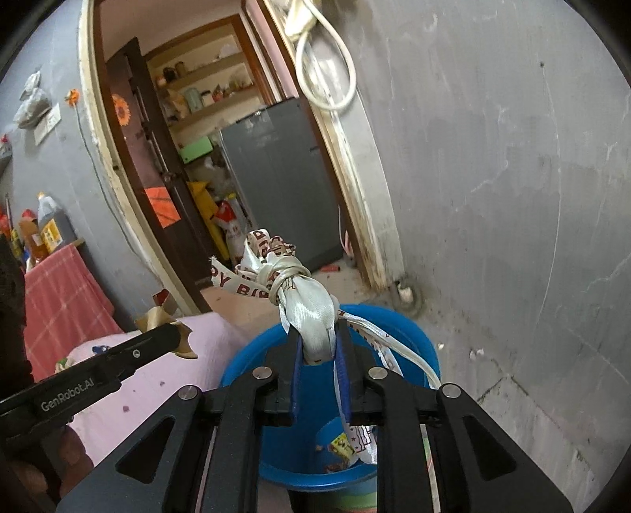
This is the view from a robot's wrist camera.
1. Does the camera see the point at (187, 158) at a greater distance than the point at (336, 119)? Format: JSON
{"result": true}
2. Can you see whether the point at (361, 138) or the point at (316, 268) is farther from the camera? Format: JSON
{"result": "point at (316, 268)"}
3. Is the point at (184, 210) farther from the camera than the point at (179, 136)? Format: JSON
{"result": false}
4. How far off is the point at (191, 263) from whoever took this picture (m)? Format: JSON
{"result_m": 1.49}
